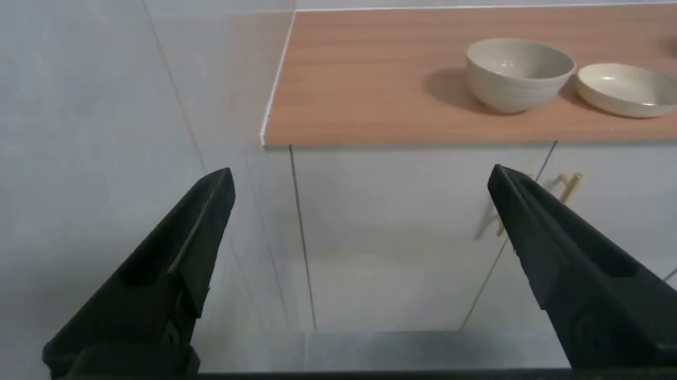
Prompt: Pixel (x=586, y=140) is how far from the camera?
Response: 16.7 inches.

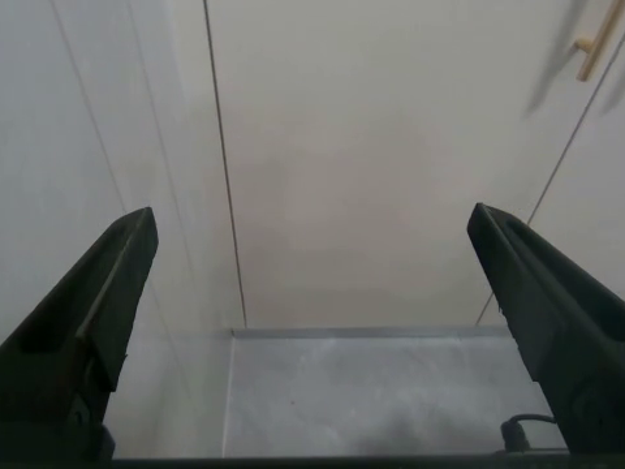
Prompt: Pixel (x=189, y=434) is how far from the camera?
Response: 18.5 inches.

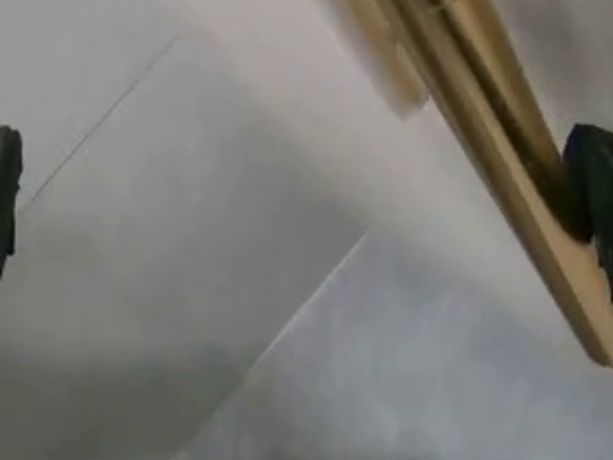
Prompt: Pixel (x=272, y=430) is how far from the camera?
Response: 34.1 inches.

